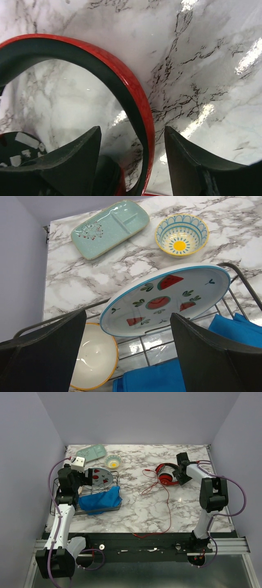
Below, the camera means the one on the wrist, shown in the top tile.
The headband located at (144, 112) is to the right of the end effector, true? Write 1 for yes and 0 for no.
1

